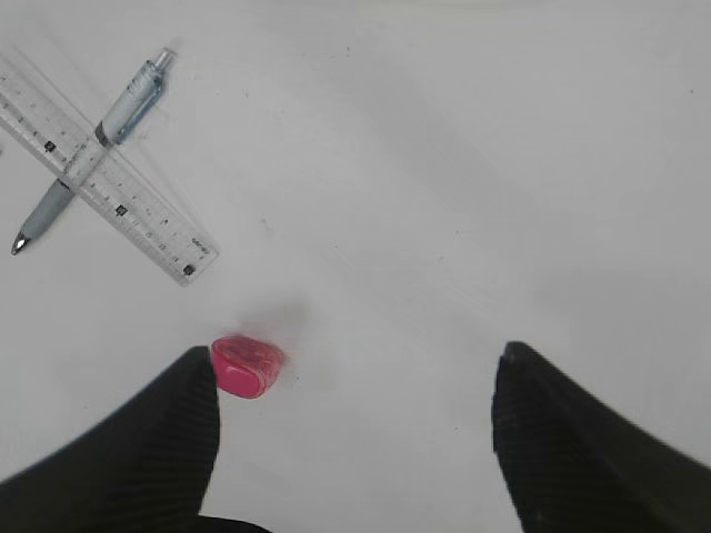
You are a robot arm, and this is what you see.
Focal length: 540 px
With respect to the gripper, is the ruler at (72,154) located on the left or on the right? Tell me briefly.

Pretty sure it's left.

With respect to the gripper, is the pen at (144,89) located on the left or on the right? Tell me briefly.

Pretty sure it's left.

How far above or below the gripper's pointing line does the pen at (144,89) sit in the in-hand camera? Tell me briefly.

Estimate: 0.027 meters up.

